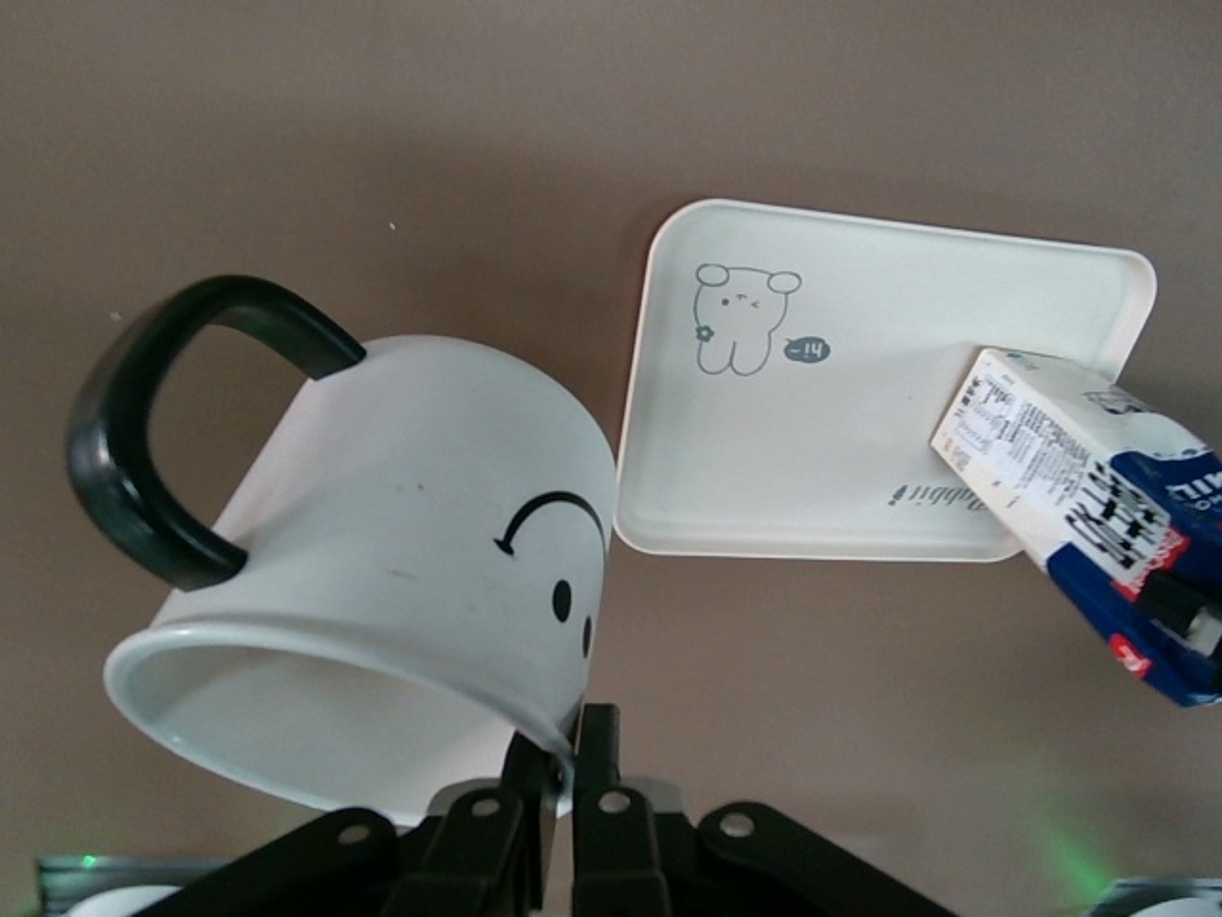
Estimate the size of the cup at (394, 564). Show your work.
Physical size ≈ 9.6 cm
Endpoints: (83, 502), (598, 605)
Apparent size = sqrt((598 - 83)^2 + (605 - 502)^2) = 525 px
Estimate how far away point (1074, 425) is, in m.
0.354
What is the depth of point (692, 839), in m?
0.114
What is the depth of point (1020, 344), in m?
0.444
